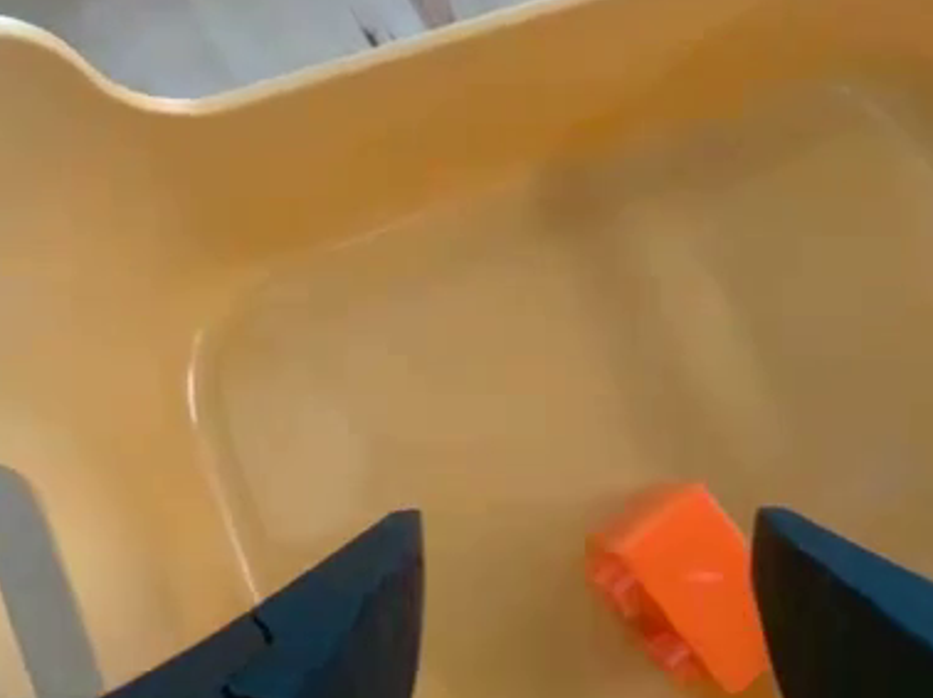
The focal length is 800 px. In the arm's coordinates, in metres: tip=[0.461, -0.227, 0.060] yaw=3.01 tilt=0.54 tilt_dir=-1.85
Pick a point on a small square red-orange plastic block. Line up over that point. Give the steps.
Small square red-orange plastic block: pixel (667, 553)
Where the gripper would land: (543, 543)
Gap right in the picture ≈ 0.019 m
Gap up in the picture ≈ -0.001 m
Picture right, in the arm's axes = (cos(yaw), sin(yaw)) = (cos(3.01), sin(3.01)) = (-0.991, 0.131)
Picture up, in the arm's axes = (-sin(yaw), cos(yaw)) = (-0.131, -0.991)
Move = gap right · picture right + gap up · picture up = 0.019 · (-0.991, 0.131) + (-0.001) · (-0.131, -0.991) = (-0.019, 0.003) m
New position = tip + move = (0.461, -0.227) + (-0.019, 0.003) = (0.442, -0.224) m
Distance to move = √((-0.019)² + 0.003²) = 0.019 m
Lined up before the move (within 0.02 m)? 0.019 < 0.02, so yes
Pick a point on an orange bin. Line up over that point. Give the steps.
Orange bin: pixel (778, 233)
Where the gripper would land: (543, 543)
Gap right in the picture ≈ 0.055 m
Gap up in the picture ≈ 0.071 m
Picture right, in the arm's axes = (cos(yaw), sin(yaw)) = (cos(3.01), sin(3.01)) = (-0.991, 0.131)
Picture up, in the arm's axes = (-sin(yaw), cos(yaw)) = (-0.131, -0.991)
Move = gap right · picture right + gap up · picture up = 0.055 · (-0.991, 0.131) + 0.071 · (-0.131, -0.991) = (-0.064, -0.063) m
New position = tip + move = (0.461, -0.227) + (-0.064, -0.063) = (0.397, -0.290) m
Distance to move = √((-0.064)² + (-0.063)²) = 0.090 m
Lined up before the move (within 0.02 m)? 0.090 ≥ 0.02, so no
